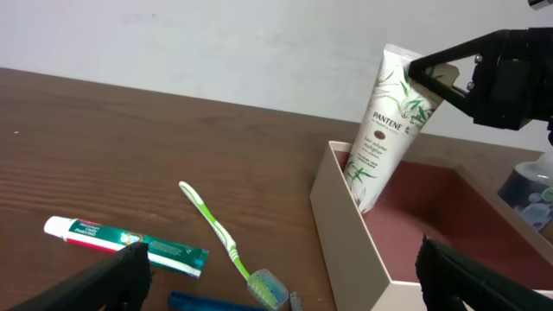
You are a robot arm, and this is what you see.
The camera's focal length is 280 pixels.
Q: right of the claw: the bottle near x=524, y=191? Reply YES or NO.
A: YES
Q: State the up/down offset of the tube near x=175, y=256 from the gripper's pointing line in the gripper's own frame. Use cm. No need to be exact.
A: You need 12cm down.
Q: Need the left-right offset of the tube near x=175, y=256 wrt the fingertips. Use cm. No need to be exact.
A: It comes to 9cm left.
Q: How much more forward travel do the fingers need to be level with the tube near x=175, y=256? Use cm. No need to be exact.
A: Approximately 12cm.
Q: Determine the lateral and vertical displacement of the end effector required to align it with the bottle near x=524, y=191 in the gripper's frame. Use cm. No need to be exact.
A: You'd move 34cm right and 14cm down.
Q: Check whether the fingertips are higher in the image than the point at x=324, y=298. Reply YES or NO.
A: YES.
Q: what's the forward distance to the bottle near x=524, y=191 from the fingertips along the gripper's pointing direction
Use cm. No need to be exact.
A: Close to 25cm.
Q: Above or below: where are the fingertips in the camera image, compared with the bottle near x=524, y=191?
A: The fingertips appear below the bottle near x=524, y=191 in the camera image.
